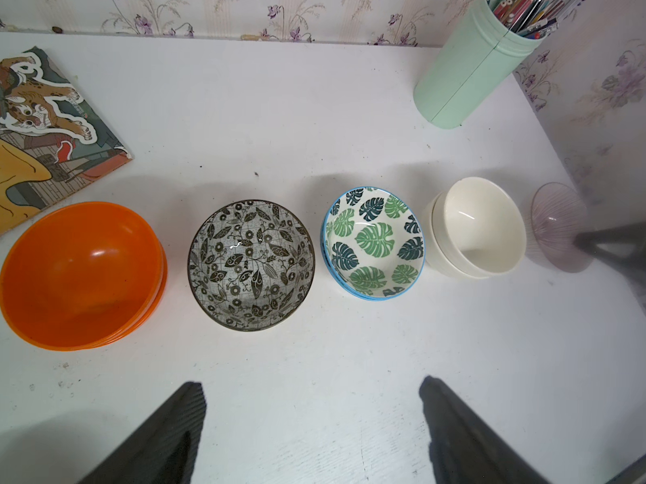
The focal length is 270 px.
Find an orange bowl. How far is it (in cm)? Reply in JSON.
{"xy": [83, 269], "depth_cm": 25.4}
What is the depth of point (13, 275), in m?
0.210
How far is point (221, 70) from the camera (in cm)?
40.7
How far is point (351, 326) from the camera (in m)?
0.333
